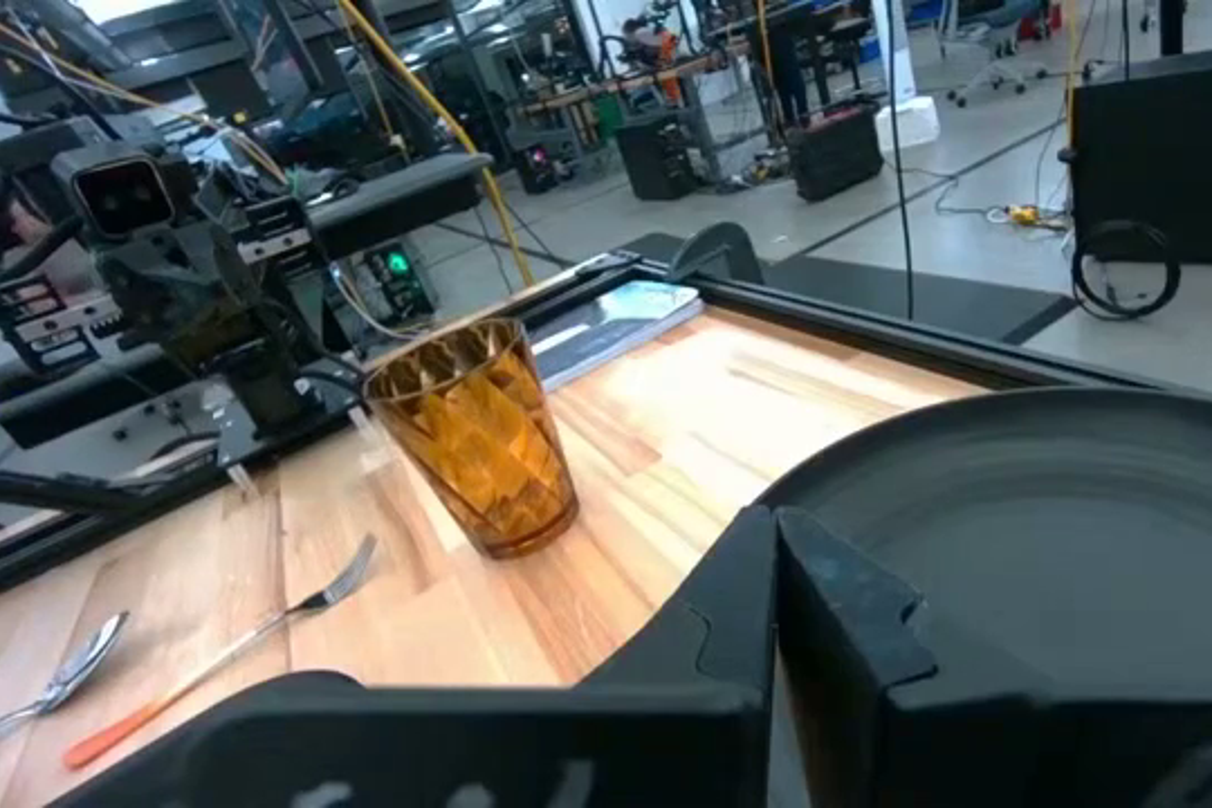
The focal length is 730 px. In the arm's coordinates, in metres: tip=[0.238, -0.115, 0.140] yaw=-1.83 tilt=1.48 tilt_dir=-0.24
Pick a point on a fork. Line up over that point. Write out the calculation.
Fork: at (99, 741)
Where the gripper would land: below the picture
Error right in the picture ≈ -0.383 m
Error up in the picture ≈ 0.168 m
Picture right, in the arm's axes = (cos(yaw), sin(yaw)) = (cos(-1.83), sin(-1.83)) = (-0.256, -0.967)
Picture up, in the arm's axes = (-sin(yaw), cos(yaw)) = (0.967, -0.256)
Move = error right × picture right + error up × picture up = -0.383 × (-0.256, -0.967) + 0.168 × (0.967, -0.256) = (0.261, 0.327) m
Target = tip + move = (0.238, -0.115) + (0.261, 0.327) = (0.499, 0.212) m
Distance to move = √(0.261² + 0.327²) = 0.418 m
Lined up to begin with (within 0.02 m)? 0.418 ≥ 0.02, so no
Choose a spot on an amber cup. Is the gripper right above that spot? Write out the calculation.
Amber cup: at (454, 391)
Where the gripper would land: below the picture
Error right in the picture ≈ -0.155 m
Error up in the picture ≈ 0.234 m
Picture right, in the arm's axes = (cos(yaw), sin(yaw)) = (cos(-1.83), sin(-1.83)) = (-0.256, -0.967)
Picture up, in the arm's axes = (-sin(yaw), cos(yaw)) = (0.967, -0.256)
Move = error right × picture right + error up × picture up = -0.155 × (-0.256, -0.967) + 0.234 × (0.967, -0.256) = (0.266, 0.090) m
Target = tip + move = (0.238, -0.115) + (0.266, 0.090) = (0.504, -0.025) m
Distance to move = √(0.266² + 0.090²) = 0.281 m
Lined up (within 0.02 m)? 0.281 ≥ 0.02, so no
